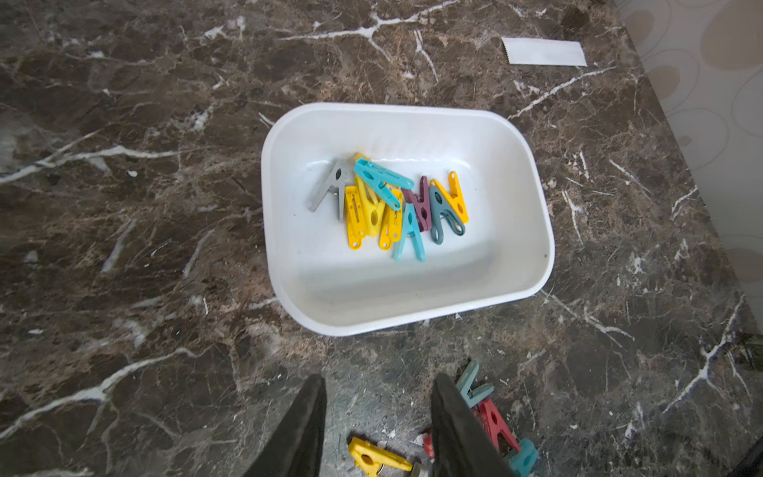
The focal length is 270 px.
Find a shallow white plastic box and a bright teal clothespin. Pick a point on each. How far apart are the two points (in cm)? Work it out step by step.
Shallow white plastic box: pixel (345, 290), depth ≈ 24.4 cm
Bright teal clothespin: pixel (467, 381), depth ≈ 25.0 cm
Offset in the image plane ≈ 14.0 cm
Depth offset = 25.0 - 24.4 = 0.6 cm
Distance = √(offset in the image plane² + depth offset²) = √(14.0² + 0.6²) = 14.0 cm
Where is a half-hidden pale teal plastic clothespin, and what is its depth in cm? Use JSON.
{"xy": [411, 232], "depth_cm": 26.5}
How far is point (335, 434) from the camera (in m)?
0.222
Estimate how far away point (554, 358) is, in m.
0.296
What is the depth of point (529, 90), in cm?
37.0
